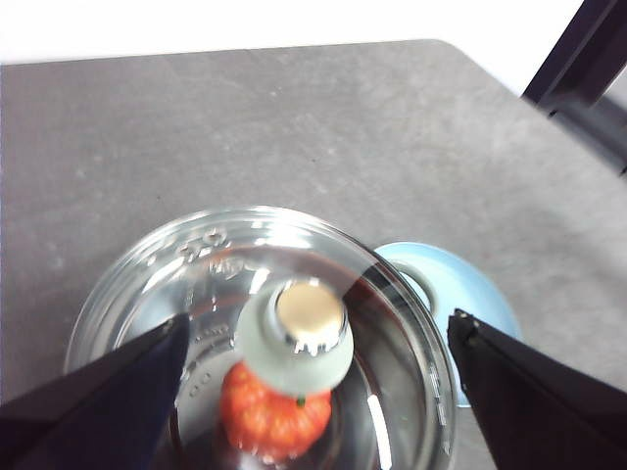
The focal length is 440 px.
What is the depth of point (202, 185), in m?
0.54
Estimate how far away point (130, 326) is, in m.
0.29
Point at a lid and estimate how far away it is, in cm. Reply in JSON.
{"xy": [279, 293], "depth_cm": 24.9}
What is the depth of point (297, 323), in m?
0.24
